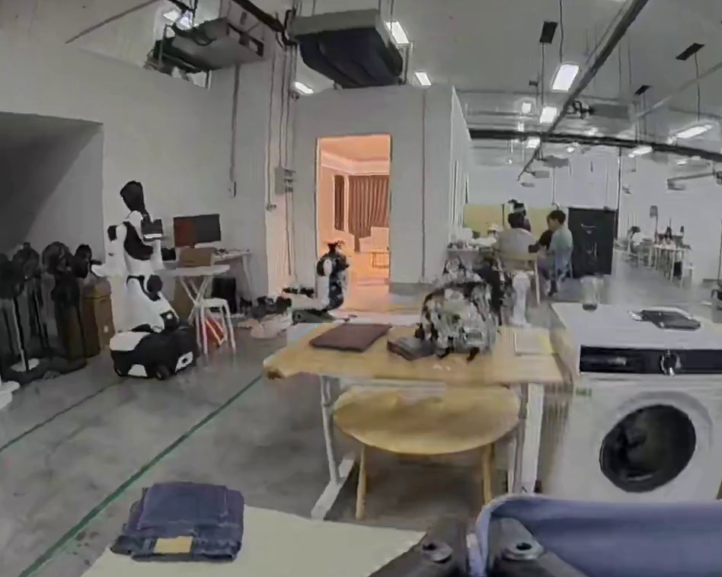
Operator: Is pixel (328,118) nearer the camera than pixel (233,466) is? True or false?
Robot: False
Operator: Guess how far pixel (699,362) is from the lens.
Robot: About 1.00 metres from the camera.
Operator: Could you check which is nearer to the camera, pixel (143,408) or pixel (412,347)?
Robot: Going with pixel (412,347).
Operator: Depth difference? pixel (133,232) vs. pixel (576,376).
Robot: Roughly 2.06 metres farther from the camera.
